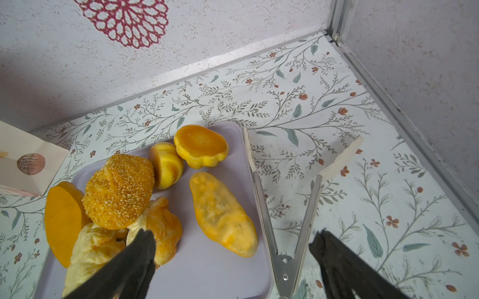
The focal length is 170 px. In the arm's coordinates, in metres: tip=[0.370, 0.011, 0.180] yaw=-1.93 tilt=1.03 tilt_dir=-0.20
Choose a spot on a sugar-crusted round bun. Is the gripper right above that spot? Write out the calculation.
Sugar-crusted round bun: pixel (118, 191)
Where the gripper would land: (266, 248)
Gap right in the picture ≈ -0.163 m
Gap up in the picture ≈ 0.056 m
Picture right, in the arm's axes = (cos(yaw), sin(yaw)) = (cos(-1.93), sin(-1.93)) = (-0.352, -0.936)
Picture up, in the arm's axes = (-sin(yaw), cos(yaw)) = (0.936, -0.352)
Move = gap right × picture right + gap up × picture up = -0.163 × (-0.352, -0.936) + 0.056 × (0.936, -0.352) = (0.110, 0.133) m
Goal = tip + move = (0.370, 0.011) + (0.110, 0.133) = (0.480, 0.144) m
Length of the move = √(0.110² + 0.133²) = 0.173 m
Lined up (within 0.02 m)? 0.173 ≥ 0.02, so no
